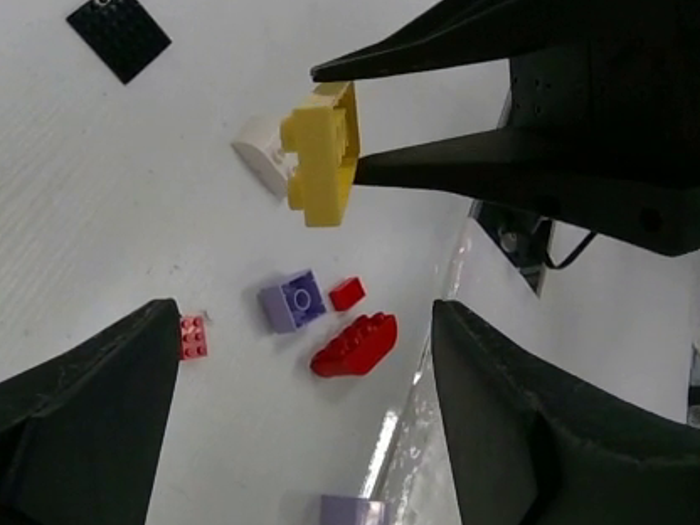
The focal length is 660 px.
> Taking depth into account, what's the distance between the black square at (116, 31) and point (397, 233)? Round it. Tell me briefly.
Straight line: 26 cm.
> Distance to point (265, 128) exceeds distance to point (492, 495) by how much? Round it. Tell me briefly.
Approximately 34 cm.
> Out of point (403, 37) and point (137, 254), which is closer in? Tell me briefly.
Point (403, 37), it seems.
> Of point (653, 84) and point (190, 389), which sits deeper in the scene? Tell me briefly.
I think point (190, 389).
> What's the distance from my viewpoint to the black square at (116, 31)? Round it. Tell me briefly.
Maybe 38 cm.
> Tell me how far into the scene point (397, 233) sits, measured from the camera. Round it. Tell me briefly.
Maybe 54 cm.
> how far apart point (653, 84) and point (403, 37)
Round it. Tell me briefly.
approx 9 cm
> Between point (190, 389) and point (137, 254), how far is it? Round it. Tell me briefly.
Roughly 8 cm.
